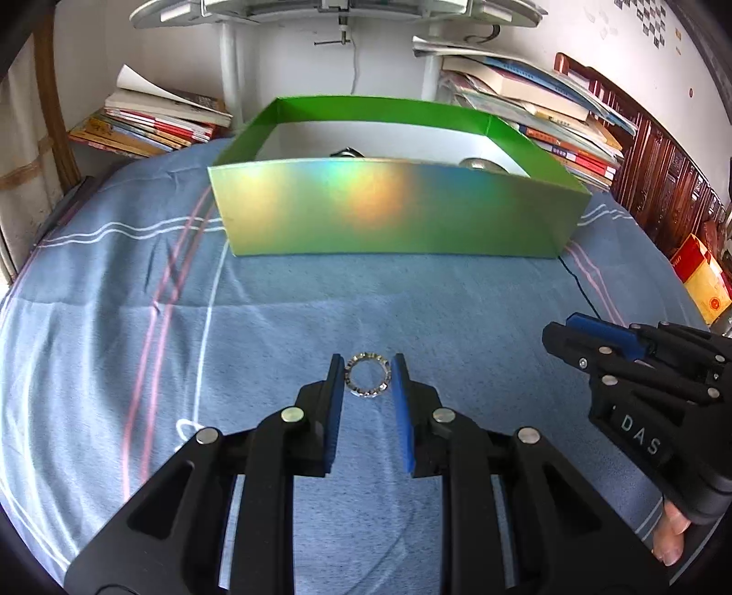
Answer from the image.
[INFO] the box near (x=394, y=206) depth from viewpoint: 166 mm
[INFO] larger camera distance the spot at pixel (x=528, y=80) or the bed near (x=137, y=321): the spot at pixel (x=528, y=80)
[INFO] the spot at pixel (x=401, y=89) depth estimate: 444 mm
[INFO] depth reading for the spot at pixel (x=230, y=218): 163 mm
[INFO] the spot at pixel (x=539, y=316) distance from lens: 172 mm
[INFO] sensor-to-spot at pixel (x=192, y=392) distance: 124 mm
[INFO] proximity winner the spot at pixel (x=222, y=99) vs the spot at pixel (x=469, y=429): the spot at pixel (x=469, y=429)
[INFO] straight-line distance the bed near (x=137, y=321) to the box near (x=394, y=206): 191 mm
